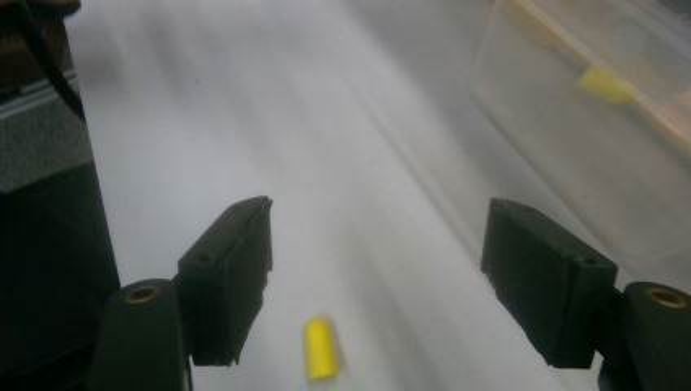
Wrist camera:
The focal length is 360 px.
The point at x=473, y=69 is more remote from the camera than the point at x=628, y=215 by 8 cm.
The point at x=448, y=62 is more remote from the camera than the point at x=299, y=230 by 4 cm.
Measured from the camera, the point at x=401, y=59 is 23 cm away.
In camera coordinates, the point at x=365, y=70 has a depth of 23 cm.
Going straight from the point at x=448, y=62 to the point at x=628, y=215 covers 14 cm.
